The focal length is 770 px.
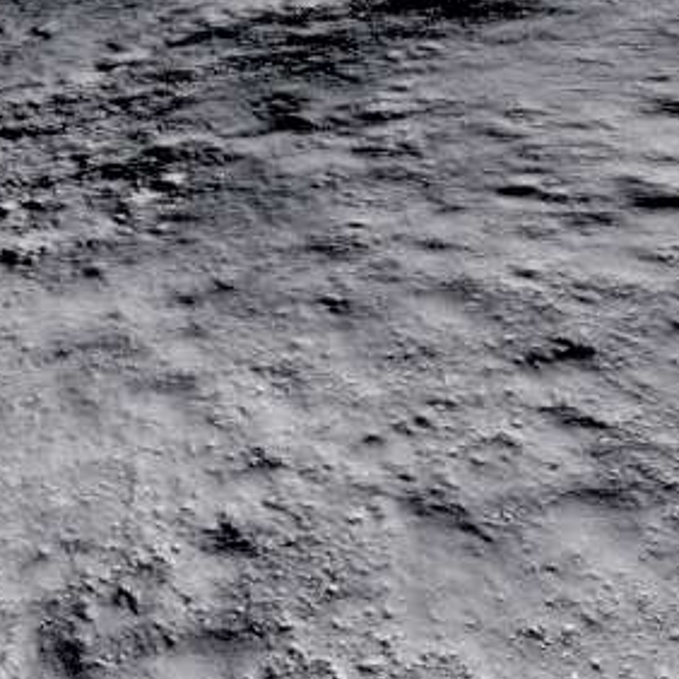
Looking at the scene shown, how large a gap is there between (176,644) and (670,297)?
23.9ft

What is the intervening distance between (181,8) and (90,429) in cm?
2172

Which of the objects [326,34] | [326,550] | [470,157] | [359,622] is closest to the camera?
[359,622]

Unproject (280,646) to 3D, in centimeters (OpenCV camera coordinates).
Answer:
(-59, 286, 797)

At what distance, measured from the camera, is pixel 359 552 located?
8.56 m

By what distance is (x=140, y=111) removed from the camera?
69.1 ft

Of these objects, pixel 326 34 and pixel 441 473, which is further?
pixel 326 34

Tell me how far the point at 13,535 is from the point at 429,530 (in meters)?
5.16

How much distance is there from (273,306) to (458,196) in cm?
391

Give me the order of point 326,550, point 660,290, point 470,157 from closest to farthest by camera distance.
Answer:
1. point 326,550
2. point 660,290
3. point 470,157

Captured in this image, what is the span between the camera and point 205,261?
1393cm

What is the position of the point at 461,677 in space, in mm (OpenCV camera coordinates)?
(1045, 2876, 7372)

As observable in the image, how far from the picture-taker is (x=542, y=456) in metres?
8.95

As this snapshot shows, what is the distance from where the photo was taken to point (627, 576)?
7715 millimetres

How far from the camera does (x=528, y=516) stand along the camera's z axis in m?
8.42

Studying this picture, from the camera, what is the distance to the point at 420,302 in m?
11.5

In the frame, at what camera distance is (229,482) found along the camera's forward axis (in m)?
9.73

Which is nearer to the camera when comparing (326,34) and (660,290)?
(660,290)

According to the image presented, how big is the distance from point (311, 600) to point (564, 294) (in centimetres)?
536

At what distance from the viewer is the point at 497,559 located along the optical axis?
26.7 ft

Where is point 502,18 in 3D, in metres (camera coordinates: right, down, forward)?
(4.18, -8.29, 18.89)

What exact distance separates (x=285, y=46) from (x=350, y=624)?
17804 mm

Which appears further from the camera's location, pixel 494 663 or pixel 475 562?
pixel 475 562
